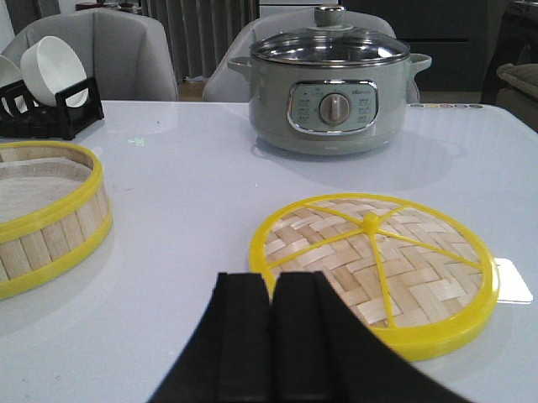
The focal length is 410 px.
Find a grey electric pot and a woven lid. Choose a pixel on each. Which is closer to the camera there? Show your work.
Grey electric pot: at (329, 81), depth: about 53.3 cm
Woven lid: at (409, 270), depth: about 33.8 cm
Depths: 33.8 < 53.3
Closer: woven lid
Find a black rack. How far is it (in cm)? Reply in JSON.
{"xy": [60, 121], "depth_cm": 66.9}
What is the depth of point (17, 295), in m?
0.36
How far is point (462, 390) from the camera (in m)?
0.28
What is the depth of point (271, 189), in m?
0.53
